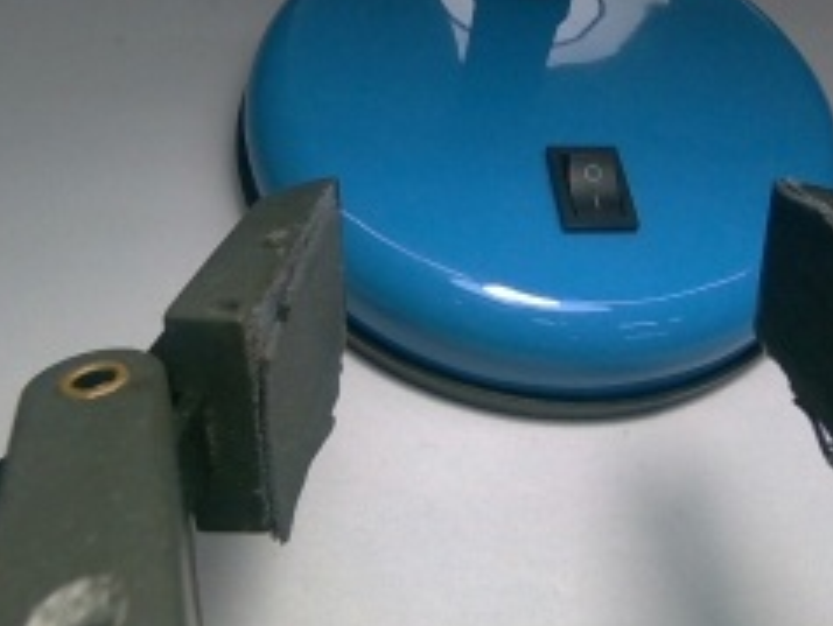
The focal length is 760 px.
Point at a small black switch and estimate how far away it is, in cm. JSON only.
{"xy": [593, 194], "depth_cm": 15.1}
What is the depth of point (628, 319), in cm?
14.1
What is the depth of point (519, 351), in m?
0.14
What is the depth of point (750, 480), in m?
0.15
